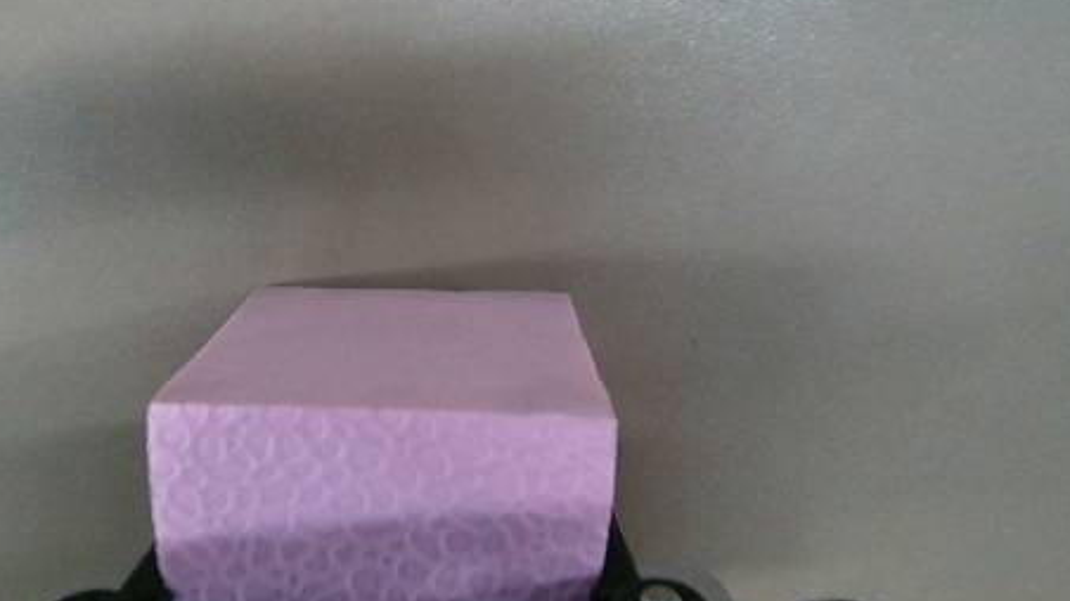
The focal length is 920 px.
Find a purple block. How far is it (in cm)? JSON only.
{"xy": [384, 462], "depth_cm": 11.7}
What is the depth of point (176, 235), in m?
0.171
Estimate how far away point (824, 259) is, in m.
0.164
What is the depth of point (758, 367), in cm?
16.8
